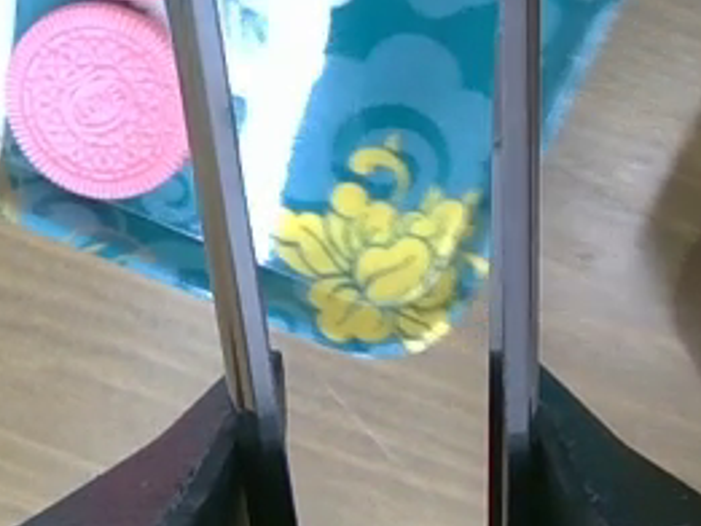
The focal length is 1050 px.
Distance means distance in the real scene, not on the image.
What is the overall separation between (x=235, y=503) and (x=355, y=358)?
6.39 inches

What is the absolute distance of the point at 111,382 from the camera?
27.8 cm

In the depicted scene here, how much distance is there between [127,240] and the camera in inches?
9.80

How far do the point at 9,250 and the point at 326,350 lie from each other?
84mm

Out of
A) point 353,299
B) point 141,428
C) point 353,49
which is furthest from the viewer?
point 141,428

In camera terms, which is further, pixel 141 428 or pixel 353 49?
pixel 141 428

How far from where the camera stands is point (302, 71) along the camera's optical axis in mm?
240

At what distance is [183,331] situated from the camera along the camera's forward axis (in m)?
0.271

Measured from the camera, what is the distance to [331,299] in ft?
0.847

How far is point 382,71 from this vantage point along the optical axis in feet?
0.784

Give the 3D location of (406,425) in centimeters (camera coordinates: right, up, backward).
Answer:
(1.5, -4.3, -27.4)

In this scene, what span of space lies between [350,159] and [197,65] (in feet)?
0.459

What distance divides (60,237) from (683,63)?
0.148 m

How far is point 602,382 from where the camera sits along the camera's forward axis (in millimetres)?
265

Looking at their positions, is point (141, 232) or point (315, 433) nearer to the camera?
point (141, 232)

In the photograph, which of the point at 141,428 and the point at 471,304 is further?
the point at 141,428

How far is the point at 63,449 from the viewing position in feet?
0.939

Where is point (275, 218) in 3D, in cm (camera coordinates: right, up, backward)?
(-1.8, 1.0, -25.4)

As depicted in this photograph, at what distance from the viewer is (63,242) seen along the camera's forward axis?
26.5cm

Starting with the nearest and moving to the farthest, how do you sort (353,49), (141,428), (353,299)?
(353,49) → (353,299) → (141,428)

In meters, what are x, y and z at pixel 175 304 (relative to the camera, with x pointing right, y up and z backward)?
(-0.044, -0.011, -0.268)

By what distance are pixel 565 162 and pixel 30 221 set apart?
12.4 cm
